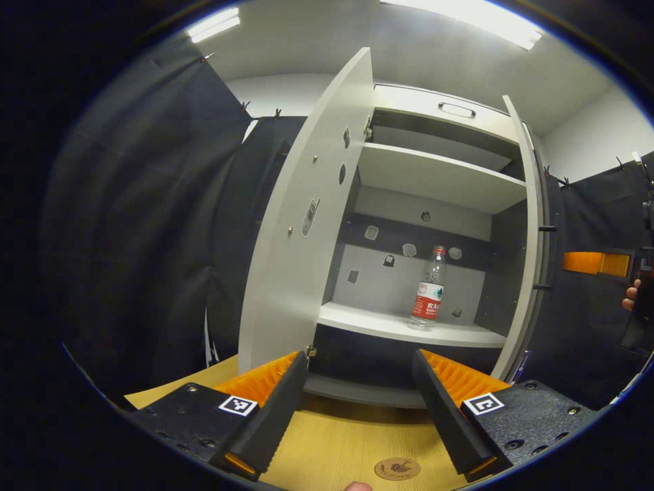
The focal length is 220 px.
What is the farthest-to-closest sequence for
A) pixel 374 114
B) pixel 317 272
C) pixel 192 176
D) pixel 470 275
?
pixel 192 176
pixel 470 275
pixel 374 114
pixel 317 272

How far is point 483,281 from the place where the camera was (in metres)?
0.590

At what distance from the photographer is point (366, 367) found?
54.4 cm

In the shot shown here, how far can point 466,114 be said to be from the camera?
16.27 inches

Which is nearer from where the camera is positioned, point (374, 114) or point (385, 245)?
point (374, 114)

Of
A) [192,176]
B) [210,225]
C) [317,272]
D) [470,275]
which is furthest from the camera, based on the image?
[210,225]

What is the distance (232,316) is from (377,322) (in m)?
0.814

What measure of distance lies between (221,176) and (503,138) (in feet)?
3.689

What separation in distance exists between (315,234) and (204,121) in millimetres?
869

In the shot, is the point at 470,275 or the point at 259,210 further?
the point at 259,210

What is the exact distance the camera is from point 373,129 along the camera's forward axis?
1.923ft

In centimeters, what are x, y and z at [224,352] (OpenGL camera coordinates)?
(-54.7, -60.2, -89.4)

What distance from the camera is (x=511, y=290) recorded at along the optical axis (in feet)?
1.330

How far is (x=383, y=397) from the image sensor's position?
38.2cm

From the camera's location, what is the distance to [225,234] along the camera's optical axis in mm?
945

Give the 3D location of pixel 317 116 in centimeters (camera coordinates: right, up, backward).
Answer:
(-1.9, 17.4, -21.8)

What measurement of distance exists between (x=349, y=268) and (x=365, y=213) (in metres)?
0.216

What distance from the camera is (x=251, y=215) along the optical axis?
1010mm

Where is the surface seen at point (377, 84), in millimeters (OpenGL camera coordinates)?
(129, 585, -498)

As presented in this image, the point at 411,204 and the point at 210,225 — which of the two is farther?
the point at 210,225

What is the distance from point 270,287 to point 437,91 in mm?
743

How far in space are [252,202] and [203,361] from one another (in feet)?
3.040

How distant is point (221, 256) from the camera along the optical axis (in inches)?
36.53
